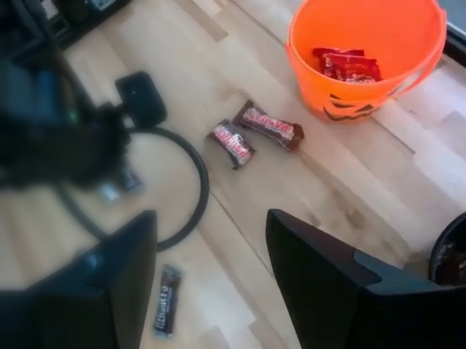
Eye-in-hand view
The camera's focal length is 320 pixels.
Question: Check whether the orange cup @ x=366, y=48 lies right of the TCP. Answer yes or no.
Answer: Yes

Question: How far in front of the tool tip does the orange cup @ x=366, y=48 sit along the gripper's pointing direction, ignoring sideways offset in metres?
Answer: 0.359

